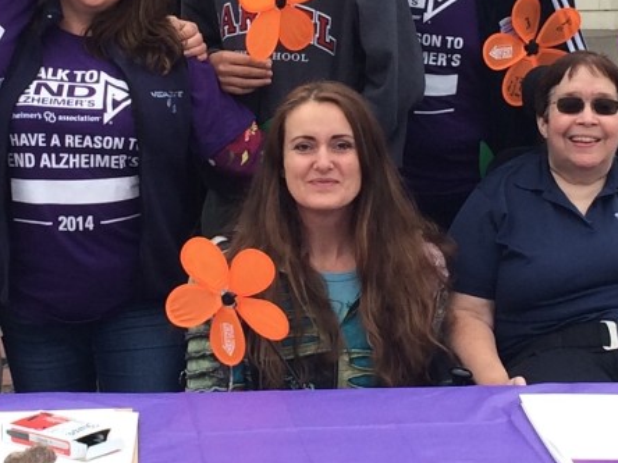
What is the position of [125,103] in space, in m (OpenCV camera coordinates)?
(-0.36, -0.25, 3.52)

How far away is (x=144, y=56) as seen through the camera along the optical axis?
3.55 meters

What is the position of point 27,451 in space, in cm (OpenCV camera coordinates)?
(-41, 32, 263)

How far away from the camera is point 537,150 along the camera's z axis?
3.86 m

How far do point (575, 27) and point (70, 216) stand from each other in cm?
122

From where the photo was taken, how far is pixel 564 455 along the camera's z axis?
8.69ft

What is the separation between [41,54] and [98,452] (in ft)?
3.73

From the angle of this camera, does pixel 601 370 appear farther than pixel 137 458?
Yes

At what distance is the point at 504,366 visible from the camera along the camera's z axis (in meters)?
3.72

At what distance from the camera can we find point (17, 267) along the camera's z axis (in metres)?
3.63

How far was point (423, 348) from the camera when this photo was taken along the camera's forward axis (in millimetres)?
3478

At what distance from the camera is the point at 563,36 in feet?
12.9

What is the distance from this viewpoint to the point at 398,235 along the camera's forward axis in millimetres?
3449

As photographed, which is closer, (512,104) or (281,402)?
(281,402)

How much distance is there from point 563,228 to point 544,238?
1.8 inches

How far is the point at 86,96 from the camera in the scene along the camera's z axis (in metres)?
3.51

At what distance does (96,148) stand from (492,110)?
3.38ft

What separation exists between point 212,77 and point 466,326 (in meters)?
0.73

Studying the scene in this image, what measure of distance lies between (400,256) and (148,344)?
0.60 meters

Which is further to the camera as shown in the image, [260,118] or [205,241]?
[260,118]

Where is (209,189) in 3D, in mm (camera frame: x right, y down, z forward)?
(-209, -88, 3782)
